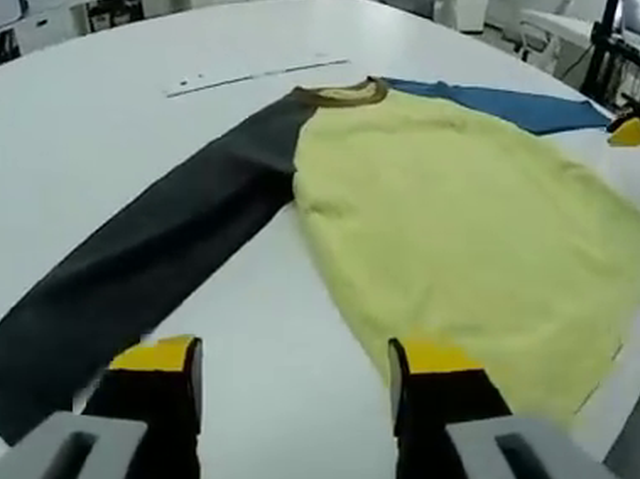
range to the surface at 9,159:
315 millimeters
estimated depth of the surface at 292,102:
407 millimeters
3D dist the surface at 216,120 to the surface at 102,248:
208 millimeters
